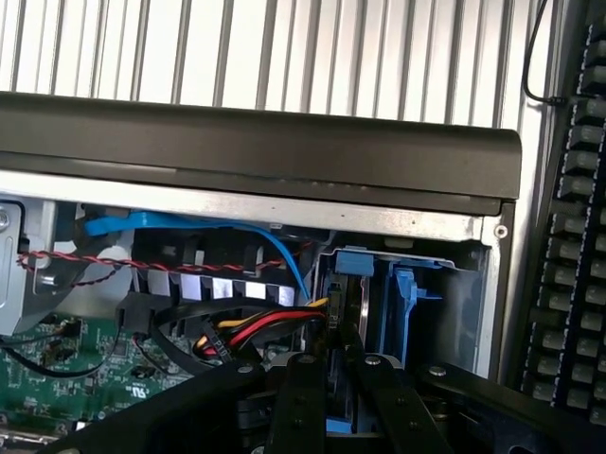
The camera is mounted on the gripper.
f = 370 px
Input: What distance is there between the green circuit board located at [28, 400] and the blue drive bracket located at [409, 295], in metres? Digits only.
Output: 0.352
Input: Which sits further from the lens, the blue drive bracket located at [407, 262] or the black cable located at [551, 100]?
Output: black cable
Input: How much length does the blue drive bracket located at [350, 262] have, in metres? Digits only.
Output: 0.017
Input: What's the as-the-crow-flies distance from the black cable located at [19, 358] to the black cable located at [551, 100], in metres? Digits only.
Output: 0.484
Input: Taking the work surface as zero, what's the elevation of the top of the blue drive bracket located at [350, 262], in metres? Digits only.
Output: 0.163
